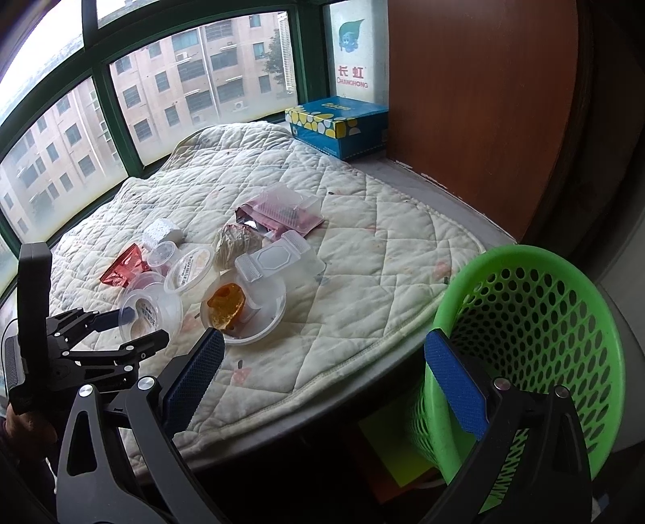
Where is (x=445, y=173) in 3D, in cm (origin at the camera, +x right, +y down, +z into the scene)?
(19.4, -13.9, 34.8)

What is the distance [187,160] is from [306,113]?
13.54 inches

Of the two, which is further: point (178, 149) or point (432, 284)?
point (178, 149)

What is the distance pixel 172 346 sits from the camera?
0.732 ft

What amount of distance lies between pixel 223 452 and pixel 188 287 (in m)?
0.15

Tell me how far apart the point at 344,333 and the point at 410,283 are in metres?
0.09

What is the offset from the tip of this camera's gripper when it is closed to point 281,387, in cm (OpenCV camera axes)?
(-3.8, 7.2, 6.1)

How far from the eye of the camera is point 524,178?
22.6cm

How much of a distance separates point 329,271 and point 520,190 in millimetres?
272

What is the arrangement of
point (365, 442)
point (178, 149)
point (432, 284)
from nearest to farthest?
point (432, 284) → point (365, 442) → point (178, 149)

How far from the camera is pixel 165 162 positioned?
568 millimetres

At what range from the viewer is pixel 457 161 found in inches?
12.37

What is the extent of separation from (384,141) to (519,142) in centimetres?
29.9

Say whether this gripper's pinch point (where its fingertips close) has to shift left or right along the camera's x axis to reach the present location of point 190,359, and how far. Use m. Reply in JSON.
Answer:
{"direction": "left", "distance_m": 0.052}

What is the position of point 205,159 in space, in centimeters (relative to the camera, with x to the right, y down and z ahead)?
(-30.1, -25.7, 54.1)

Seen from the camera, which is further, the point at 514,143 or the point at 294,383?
the point at 514,143

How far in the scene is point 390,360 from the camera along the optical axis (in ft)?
0.68

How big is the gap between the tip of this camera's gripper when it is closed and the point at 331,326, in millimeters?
100

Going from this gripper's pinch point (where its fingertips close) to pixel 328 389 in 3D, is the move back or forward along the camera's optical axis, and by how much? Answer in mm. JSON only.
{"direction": "forward", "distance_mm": 62}

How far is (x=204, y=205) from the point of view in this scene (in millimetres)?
395

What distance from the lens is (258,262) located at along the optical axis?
0.777 feet

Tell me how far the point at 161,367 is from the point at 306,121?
1.619ft

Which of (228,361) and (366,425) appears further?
(366,425)

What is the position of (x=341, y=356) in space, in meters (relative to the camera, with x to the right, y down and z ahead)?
(0.014, 0.083, 0.204)

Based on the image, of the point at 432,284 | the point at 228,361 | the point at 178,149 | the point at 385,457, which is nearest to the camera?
the point at 228,361

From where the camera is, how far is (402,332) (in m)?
0.22

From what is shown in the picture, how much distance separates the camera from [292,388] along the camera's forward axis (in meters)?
0.19
